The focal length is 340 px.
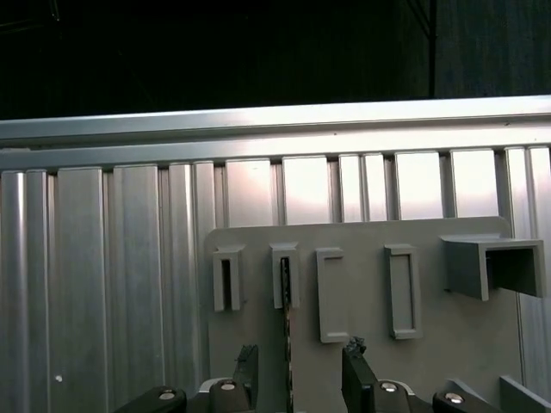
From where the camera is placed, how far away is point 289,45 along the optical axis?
1028 mm

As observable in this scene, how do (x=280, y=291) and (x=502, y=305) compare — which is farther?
(x=502, y=305)

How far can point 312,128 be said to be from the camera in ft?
0.780

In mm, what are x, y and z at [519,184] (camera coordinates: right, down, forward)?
(173, -19, 238)

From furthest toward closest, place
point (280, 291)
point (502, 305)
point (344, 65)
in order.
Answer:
1. point (344, 65)
2. point (502, 305)
3. point (280, 291)

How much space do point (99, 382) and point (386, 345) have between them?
0.195m

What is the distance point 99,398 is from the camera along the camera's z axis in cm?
23.0

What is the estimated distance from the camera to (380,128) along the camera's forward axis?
9.38 inches

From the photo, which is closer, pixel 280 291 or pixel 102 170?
pixel 280 291

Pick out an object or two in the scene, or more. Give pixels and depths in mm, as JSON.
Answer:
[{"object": "fixture plate", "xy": [372, 313], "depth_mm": 226}]

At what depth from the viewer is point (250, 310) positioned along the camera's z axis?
0.744ft

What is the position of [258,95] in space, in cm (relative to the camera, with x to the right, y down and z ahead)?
(-4.6, -34.6, 101.7)

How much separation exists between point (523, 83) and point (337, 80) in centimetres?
59.0

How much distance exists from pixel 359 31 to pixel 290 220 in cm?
100.6

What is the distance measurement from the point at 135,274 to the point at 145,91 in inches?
36.43

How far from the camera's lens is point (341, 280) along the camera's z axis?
0.725 feet

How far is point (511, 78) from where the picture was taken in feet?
3.446

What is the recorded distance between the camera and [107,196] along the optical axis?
9.28 inches
